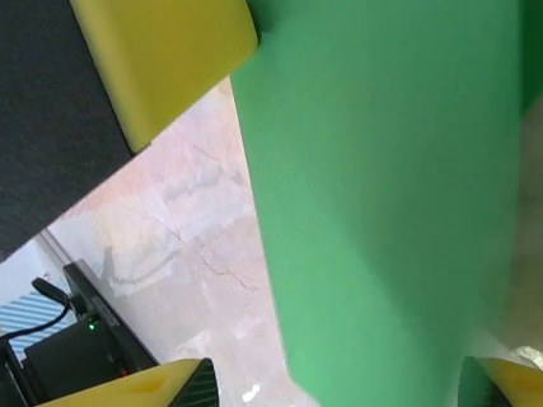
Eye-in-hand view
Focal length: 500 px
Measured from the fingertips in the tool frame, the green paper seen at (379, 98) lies 8 mm to the right, 46 mm up and 30 mm forward.
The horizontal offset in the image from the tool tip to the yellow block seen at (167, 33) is 32 mm to the left.
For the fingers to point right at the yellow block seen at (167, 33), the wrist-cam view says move up.
